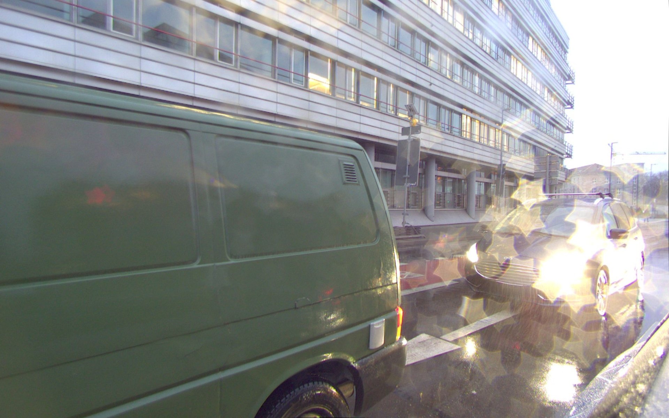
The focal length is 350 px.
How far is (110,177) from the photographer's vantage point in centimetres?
111

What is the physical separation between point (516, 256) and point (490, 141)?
23921 millimetres

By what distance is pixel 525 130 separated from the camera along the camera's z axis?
31.3 metres

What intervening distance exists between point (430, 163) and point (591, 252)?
17005 millimetres

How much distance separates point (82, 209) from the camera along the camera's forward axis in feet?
3.35

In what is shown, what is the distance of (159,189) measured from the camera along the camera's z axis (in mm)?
1189

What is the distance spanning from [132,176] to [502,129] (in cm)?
3112

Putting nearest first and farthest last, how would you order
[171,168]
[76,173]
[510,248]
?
[76,173]
[171,168]
[510,248]

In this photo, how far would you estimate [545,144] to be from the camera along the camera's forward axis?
35928mm

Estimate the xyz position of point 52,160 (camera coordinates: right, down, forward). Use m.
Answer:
(-0.81, -0.13, 1.01)

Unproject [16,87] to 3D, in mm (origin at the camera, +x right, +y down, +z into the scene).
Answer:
(-969, -351, 1070)

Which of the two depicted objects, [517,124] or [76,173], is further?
[517,124]

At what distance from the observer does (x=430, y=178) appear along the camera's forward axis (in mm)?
21268

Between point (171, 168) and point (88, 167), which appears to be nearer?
point (88, 167)

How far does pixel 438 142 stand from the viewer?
2050 centimetres

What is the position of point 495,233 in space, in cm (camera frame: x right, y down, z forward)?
(277, 46, 580)

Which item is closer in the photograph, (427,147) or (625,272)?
(625,272)

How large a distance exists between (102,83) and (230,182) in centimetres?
56

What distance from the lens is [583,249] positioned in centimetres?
477

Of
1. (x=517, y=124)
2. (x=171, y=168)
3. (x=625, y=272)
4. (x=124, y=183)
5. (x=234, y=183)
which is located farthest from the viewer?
(x=517, y=124)

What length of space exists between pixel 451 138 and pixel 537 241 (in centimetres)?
1775

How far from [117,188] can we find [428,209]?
21347mm

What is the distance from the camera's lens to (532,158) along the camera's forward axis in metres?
33.1
